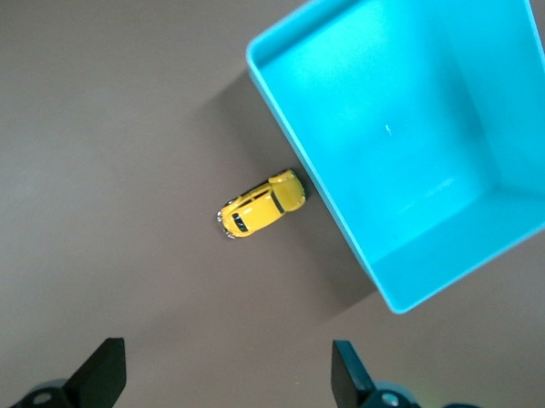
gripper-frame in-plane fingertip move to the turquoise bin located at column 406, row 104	19.7 cm to the right; 16.9 cm up
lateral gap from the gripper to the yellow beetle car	1.2 cm to the right
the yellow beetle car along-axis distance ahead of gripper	24.9 cm
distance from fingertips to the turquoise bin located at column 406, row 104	38.3 cm
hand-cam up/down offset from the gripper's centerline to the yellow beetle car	4.3 cm up
